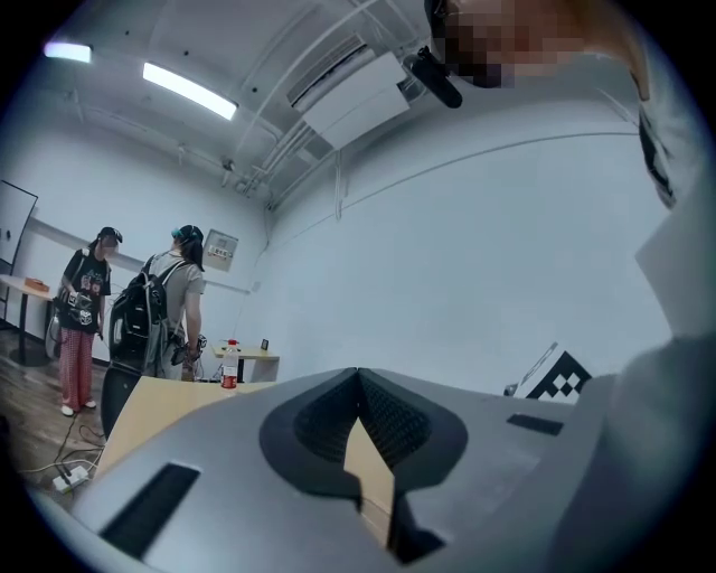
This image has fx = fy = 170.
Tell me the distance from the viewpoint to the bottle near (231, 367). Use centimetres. 53.6 centimetres
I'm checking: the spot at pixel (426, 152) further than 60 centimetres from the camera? yes
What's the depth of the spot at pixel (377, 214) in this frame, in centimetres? 121.4 centimetres
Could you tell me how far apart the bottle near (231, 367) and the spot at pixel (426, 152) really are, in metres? 1.824 metres
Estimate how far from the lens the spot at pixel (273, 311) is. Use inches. 75.3 inches
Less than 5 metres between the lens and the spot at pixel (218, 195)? yes
